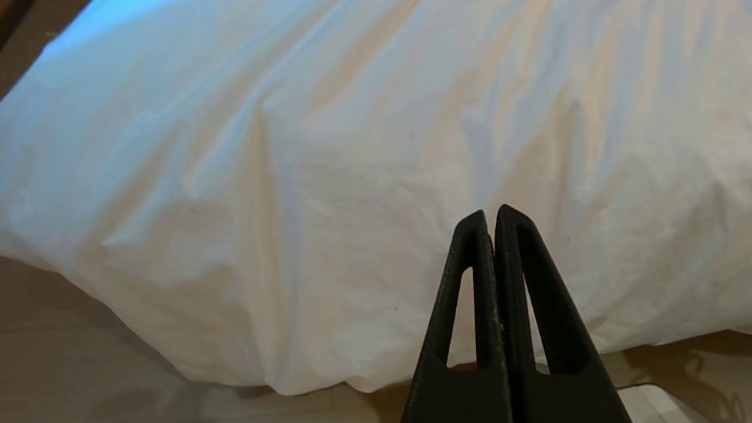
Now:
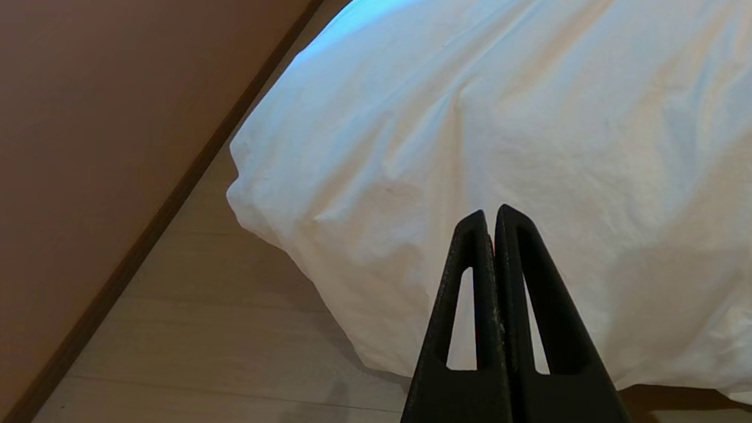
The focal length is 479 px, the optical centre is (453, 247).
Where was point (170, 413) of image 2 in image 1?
out of view
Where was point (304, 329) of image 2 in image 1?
[109, 347]
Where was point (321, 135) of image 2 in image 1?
[96, 148]
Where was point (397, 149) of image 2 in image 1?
[196, 165]
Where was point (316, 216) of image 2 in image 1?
[104, 241]
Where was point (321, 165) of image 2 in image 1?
[102, 183]
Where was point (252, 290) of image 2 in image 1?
[27, 309]
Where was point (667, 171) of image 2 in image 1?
[469, 179]
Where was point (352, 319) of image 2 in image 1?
[166, 340]
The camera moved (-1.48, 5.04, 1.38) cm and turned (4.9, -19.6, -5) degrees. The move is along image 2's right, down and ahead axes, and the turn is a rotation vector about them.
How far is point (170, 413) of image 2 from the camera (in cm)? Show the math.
Same point in image 1: out of view, so can't triangulate
Depth by eye ≈ 92.7 cm
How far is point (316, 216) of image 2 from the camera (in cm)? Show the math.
Same point in image 1: (104, 241)
Lens distortion: small
With the camera's turn undone = (104, 241) rotated by (-4.9, 19.6, 5) degrees = (311, 261)
Shift in y = 261 − 216 = 45 px
Pixels from centre = 261 − 247 = 14 px
Depth = (focal length × move down − pixels from centre × move ahead) / shift = (479 × 5.04 − 14 × 1.38) / 45 = (2414.16 − 19.32) / 45 = 2394.84 / 45 = 53.2 cm
